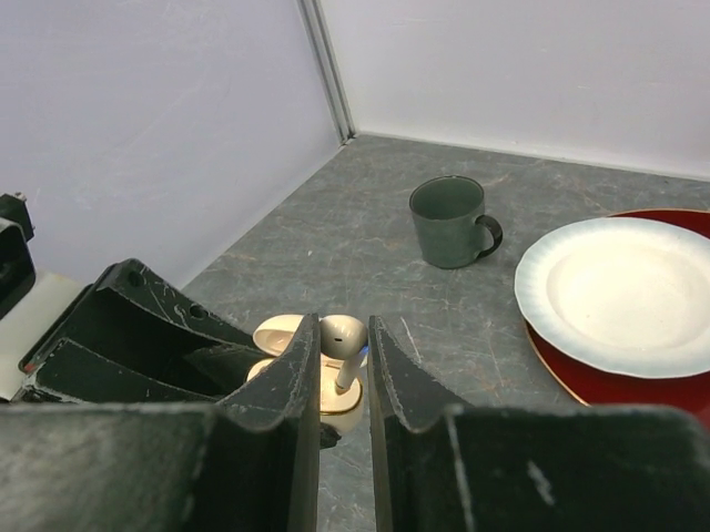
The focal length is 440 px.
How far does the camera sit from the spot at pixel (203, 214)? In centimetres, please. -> 76.0
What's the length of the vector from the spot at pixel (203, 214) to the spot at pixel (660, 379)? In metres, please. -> 0.685
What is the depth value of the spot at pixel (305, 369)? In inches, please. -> 3.8
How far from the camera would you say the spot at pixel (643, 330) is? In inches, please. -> 16.3
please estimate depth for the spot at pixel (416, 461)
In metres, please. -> 0.047
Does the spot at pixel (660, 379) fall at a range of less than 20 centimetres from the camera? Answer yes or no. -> No
